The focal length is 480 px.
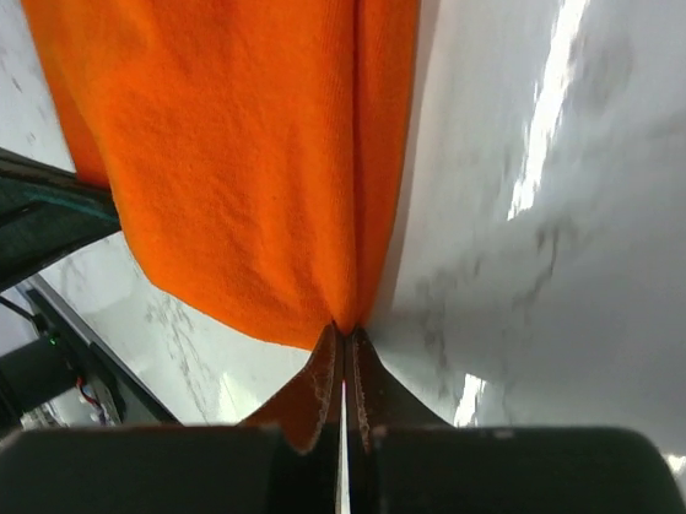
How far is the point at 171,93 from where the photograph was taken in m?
0.142

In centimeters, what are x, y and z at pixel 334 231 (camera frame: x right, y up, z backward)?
(-0.2, 0.7, -12.4)

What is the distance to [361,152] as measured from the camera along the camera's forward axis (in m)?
0.114

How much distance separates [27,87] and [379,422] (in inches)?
11.87

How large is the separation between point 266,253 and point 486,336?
0.068 m

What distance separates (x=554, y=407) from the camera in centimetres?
11.0

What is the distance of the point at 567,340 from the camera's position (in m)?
0.101

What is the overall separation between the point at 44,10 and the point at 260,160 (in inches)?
4.10

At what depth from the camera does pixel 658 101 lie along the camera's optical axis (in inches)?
2.90

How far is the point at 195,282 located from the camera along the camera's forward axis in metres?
0.167

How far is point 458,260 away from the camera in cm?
11.3

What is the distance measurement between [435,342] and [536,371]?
0.094 ft

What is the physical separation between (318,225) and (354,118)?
30 millimetres

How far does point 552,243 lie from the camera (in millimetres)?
95

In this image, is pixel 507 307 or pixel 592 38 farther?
pixel 507 307

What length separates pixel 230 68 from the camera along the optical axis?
12.8 centimetres

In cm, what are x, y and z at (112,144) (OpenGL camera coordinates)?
(-7.6, 3.7, -15.9)

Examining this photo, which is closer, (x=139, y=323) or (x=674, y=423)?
(x=674, y=423)

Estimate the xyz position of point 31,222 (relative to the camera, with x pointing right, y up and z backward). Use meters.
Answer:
(-0.128, 0.014, -0.199)

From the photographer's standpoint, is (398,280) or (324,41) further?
(398,280)

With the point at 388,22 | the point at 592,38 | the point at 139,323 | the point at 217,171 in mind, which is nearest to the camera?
the point at 592,38

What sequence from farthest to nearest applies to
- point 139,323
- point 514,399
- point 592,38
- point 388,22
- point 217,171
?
point 139,323
point 217,171
point 514,399
point 388,22
point 592,38
